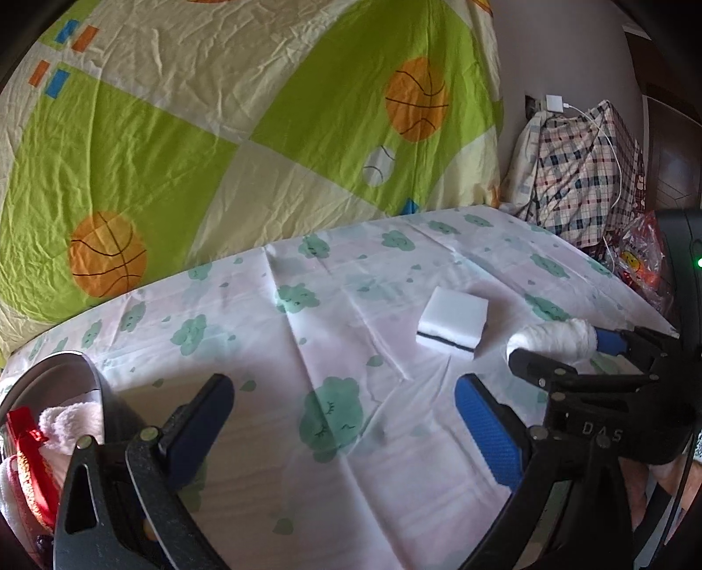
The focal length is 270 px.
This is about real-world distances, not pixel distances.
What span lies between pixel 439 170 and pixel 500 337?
361 mm

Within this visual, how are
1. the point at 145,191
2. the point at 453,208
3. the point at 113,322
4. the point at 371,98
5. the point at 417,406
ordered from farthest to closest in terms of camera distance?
the point at 453,208 > the point at 371,98 > the point at 113,322 > the point at 145,191 > the point at 417,406

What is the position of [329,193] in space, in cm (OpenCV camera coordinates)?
(-2.2, -17.1, 40.6)

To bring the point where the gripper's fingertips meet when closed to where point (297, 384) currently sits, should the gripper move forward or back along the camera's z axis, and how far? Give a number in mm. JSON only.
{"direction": "forward", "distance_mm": 69}

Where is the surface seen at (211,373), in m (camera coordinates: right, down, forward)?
(-0.117, 0.066, 0.212)

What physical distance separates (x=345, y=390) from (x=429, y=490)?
0.096m

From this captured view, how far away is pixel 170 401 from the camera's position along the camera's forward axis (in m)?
0.187

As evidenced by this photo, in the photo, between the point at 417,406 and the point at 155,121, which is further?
the point at 155,121

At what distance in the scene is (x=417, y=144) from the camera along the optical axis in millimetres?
398

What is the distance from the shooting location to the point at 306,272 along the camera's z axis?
332 millimetres

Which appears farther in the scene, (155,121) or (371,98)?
(371,98)

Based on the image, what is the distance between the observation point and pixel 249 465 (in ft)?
0.478

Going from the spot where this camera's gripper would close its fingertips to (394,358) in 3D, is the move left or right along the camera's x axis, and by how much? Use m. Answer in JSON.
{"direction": "right", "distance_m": 0.042}

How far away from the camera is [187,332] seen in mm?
259

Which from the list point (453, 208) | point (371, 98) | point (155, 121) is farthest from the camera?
point (453, 208)

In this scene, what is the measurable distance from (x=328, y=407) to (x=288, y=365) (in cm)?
5.4

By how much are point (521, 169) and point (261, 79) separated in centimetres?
56.7

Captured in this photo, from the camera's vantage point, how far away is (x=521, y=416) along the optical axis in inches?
5.94

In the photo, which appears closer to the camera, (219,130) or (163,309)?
(219,130)

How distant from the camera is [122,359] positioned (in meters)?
0.228

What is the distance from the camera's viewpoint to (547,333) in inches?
5.60

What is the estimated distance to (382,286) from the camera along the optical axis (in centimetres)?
29.4

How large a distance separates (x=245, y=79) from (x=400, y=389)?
0.387 metres

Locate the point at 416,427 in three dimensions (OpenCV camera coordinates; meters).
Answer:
(0.049, 0.086, 0.161)

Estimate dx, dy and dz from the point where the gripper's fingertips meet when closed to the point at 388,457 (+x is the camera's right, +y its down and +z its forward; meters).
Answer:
(0.029, 0.064, 0.016)

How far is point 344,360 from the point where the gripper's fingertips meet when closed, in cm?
8.6

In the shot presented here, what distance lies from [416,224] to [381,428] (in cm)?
35.2
